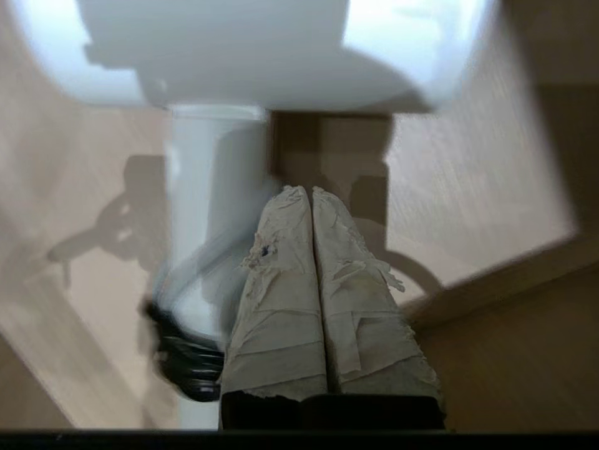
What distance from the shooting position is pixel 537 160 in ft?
0.595

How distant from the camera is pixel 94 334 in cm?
21.1

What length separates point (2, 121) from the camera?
0.587 ft

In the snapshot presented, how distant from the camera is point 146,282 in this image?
0.670ft

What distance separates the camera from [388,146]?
180mm

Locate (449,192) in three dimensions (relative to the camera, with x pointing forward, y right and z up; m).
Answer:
(0.186, 0.068, 0.015)

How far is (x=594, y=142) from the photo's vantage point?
0.582 ft

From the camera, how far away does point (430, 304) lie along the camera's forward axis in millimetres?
200

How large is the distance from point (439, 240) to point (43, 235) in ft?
0.643

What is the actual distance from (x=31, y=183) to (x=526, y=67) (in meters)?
0.230

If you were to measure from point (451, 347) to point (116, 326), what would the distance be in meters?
0.172

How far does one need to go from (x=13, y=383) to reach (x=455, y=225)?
0.795ft

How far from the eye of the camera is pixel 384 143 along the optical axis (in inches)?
7.06

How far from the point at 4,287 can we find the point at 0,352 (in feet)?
0.118

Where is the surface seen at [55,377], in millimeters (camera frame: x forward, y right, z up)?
(216, -138, -86)

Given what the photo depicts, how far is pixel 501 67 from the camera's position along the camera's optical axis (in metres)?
0.171

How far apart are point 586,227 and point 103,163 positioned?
225 mm

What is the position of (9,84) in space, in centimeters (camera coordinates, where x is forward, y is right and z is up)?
(17.4, -13.4, 6.5)
